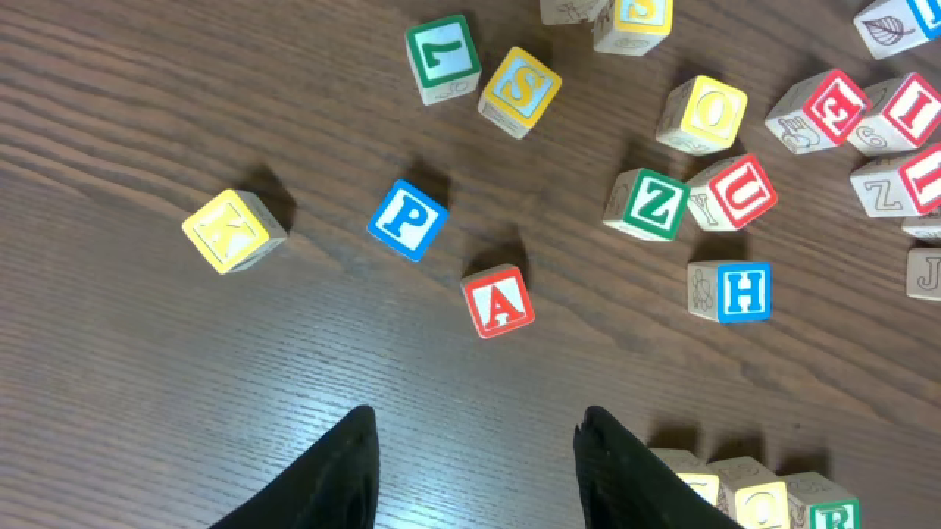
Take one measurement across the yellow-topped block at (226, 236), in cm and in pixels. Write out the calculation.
True span ≈ 3.5 cm
Edges: (203, 254), (264, 207)
Span in pixels = √((264 − 203)² + (254 − 207)²) = 77 px
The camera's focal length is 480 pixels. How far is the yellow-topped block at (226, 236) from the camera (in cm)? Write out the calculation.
Depth = focal length × true span / span in pixels = 480 × 3.5 / 77 = 21.8 cm
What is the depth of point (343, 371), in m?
0.27
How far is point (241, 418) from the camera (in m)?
0.26
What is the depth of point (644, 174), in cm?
24.2
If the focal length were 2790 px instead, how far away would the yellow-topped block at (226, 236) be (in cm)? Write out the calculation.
Depth = focal length × true span / span in pixels = 2790 × 3.5 / 77 = 126.8 cm
